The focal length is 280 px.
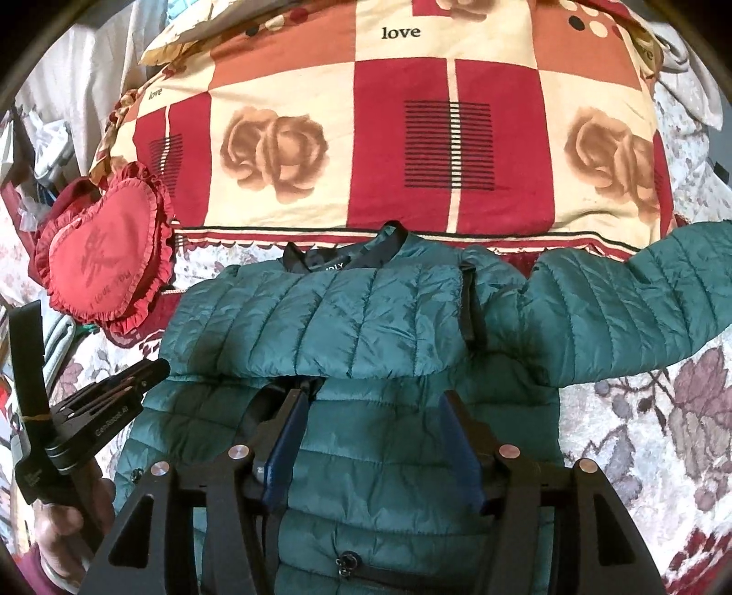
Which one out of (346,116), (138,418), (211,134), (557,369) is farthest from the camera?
(211,134)

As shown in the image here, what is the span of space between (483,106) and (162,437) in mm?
565

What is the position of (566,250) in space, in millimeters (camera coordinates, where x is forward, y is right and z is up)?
(252, 221, 83)

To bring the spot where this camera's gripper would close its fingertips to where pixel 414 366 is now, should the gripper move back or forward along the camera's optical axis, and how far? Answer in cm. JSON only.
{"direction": "forward", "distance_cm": 8.9}

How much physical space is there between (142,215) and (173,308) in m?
0.22

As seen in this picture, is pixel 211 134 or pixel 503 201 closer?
pixel 503 201

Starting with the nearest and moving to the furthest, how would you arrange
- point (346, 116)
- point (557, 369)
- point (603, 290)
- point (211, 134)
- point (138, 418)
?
point (557, 369) < point (603, 290) < point (138, 418) < point (346, 116) < point (211, 134)

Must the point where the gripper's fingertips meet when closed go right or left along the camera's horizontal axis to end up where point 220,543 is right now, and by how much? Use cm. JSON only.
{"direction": "left", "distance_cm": 3.3}

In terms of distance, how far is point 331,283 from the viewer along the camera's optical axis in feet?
0.99

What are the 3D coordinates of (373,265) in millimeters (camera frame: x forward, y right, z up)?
(353, 6, 74)

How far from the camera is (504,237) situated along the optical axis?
1.097ft

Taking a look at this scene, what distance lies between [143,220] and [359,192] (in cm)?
47.3

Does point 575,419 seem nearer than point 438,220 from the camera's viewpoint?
Yes

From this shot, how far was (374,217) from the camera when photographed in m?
0.36

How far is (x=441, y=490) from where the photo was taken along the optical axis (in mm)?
154

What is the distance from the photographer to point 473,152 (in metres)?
0.30

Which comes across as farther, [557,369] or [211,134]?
[211,134]

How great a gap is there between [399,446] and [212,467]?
0.14 metres

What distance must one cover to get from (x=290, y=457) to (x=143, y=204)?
0.65 m

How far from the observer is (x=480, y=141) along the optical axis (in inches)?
11.67

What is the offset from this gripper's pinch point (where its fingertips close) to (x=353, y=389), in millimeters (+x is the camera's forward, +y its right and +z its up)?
(98, -14, -17)

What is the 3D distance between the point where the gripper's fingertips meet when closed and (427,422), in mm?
83

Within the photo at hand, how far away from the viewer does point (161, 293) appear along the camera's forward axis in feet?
1.60

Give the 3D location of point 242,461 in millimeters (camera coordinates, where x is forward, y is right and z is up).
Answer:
(69, -37, -40)

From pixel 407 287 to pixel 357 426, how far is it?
0.457 ft

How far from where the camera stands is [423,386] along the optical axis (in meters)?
0.22

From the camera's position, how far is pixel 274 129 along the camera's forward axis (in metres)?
0.35
